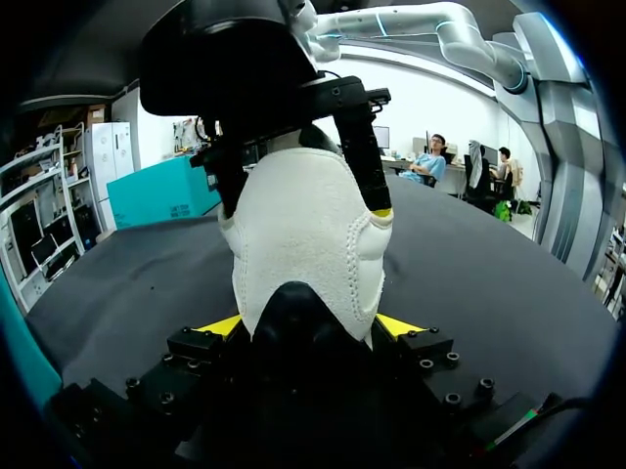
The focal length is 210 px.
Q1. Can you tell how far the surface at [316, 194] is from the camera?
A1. It's roughly 8.1 cm from the lens.

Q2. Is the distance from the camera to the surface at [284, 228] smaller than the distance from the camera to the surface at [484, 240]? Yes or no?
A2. yes

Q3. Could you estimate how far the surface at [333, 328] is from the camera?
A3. The depth is 7.1 cm.

